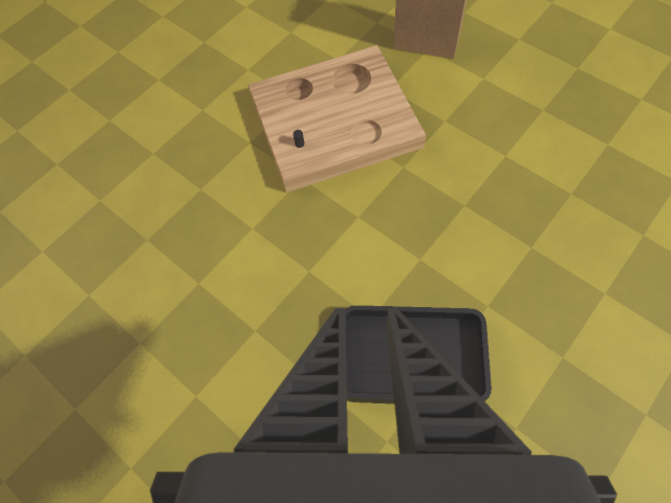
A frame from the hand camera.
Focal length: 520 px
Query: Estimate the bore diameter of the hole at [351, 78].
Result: approximately 3.0 cm
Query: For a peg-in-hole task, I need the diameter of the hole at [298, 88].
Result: approximately 2.2 cm
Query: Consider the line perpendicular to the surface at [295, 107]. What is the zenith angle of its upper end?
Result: approximately 0 degrees
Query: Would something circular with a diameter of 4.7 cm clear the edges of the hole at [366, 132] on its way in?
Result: no
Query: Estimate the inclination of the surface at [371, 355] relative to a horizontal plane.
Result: approximately 0 degrees
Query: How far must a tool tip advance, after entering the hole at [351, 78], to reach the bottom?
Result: approximately 1.0 cm
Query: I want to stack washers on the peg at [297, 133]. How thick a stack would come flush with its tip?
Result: approximately 1.2 cm
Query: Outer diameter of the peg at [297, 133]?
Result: approximately 0.7 cm
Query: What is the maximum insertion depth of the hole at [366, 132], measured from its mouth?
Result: approximately 0.4 cm
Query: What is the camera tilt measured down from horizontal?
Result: approximately 64 degrees
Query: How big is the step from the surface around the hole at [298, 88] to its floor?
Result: approximately 1.0 cm
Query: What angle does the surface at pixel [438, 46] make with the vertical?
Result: approximately 0 degrees
